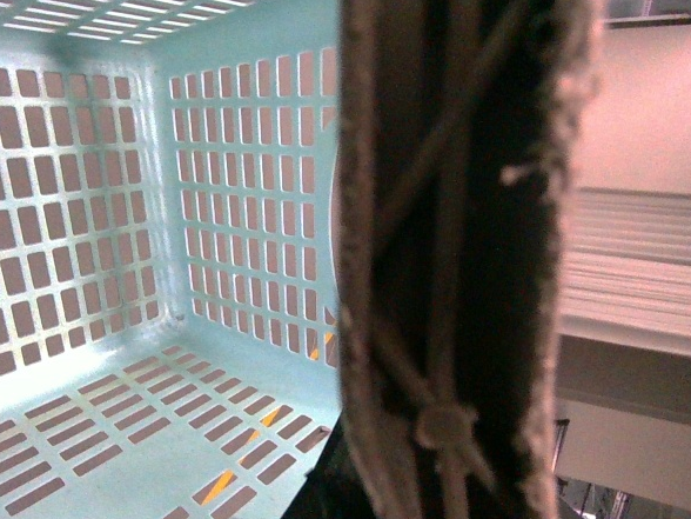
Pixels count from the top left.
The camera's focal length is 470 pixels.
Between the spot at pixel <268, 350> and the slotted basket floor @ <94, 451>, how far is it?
116 mm
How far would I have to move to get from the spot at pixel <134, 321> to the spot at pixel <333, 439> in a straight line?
283 mm
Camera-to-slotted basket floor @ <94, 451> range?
254 mm
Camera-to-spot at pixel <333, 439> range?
85 mm
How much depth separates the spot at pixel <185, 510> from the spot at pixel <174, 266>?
115 mm
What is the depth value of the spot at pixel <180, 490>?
233 mm
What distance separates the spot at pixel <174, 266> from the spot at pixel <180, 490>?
158 mm
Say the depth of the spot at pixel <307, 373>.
302 mm
